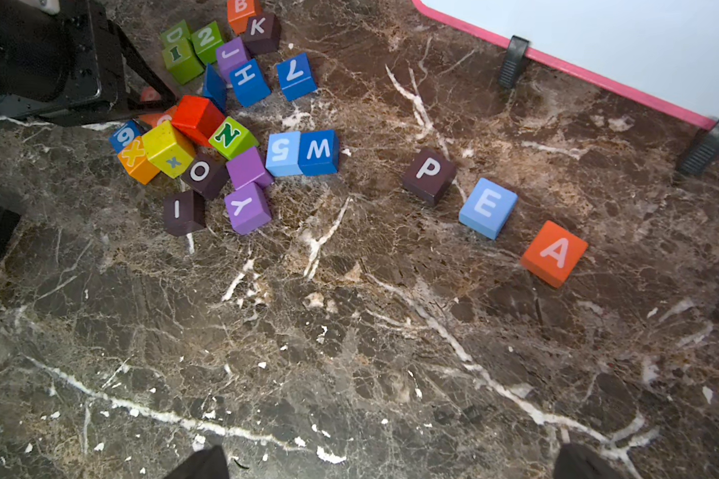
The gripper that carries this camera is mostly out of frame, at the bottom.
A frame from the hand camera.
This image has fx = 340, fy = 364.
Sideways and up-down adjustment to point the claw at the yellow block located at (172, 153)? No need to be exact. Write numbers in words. Left by seven inches and up by two inches.
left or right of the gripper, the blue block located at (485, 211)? Right.
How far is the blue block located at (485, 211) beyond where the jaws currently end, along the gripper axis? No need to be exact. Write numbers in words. Seven inches.
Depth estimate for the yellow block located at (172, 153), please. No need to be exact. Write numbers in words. Twelve inches.
